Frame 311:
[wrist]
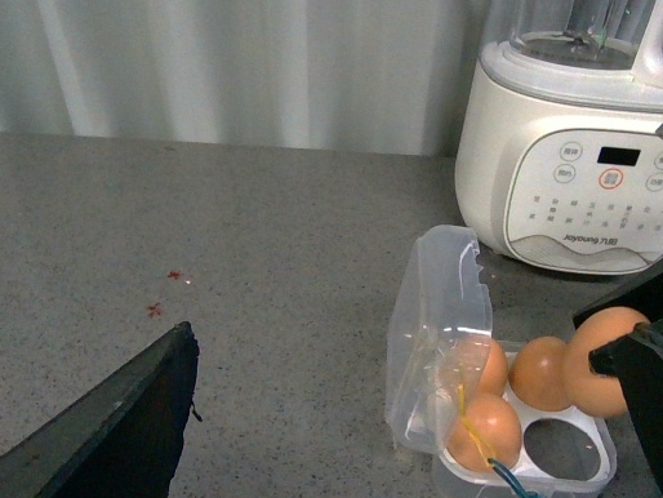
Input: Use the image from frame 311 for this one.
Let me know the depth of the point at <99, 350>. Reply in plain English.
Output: Estimated at 393 mm.
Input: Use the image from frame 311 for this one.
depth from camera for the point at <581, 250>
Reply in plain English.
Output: The depth is 438 mm.
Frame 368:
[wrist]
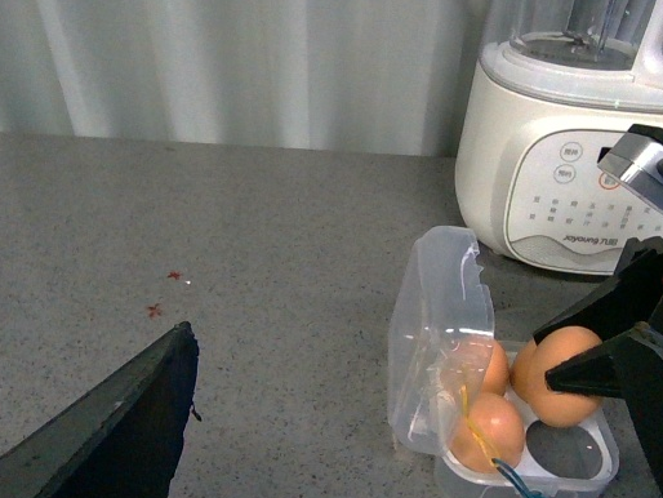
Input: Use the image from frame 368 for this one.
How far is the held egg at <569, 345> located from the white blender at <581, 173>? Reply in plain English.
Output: About 177 mm.
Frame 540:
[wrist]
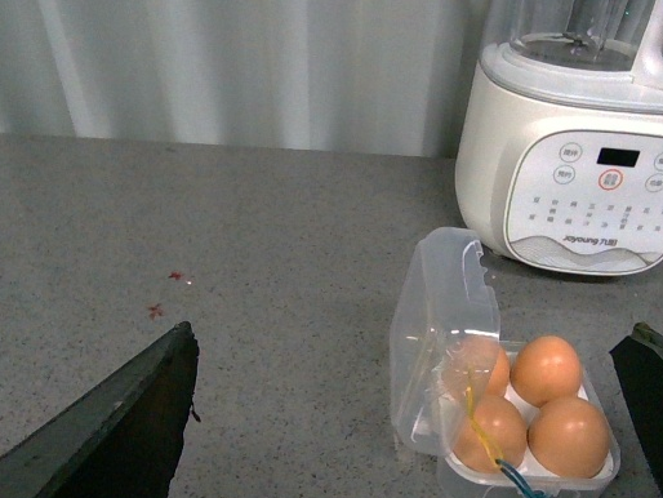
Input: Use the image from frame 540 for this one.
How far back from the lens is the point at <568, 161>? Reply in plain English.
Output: Close to 398 mm.
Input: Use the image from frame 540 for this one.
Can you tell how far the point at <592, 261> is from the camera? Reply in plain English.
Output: Its depth is about 442 mm.
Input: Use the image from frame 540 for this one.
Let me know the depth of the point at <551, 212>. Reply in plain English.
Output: Looks like 422 mm.
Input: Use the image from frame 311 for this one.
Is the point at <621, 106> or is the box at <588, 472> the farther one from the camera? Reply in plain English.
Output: That would be the point at <621, 106>.
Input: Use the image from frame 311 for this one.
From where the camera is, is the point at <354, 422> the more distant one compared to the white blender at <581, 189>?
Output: No.
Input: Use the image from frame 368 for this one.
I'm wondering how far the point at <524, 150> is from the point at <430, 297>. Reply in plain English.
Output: Around 223 mm.
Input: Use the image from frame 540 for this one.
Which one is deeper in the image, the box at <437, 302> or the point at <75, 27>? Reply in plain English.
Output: The point at <75, 27> is the farther one.
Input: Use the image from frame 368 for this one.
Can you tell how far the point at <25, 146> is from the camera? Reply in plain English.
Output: Approximately 692 mm.
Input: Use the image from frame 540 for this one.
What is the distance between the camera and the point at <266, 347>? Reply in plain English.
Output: Close to 397 mm.
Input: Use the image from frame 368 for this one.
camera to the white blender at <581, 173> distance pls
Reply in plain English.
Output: Close to 400 mm.
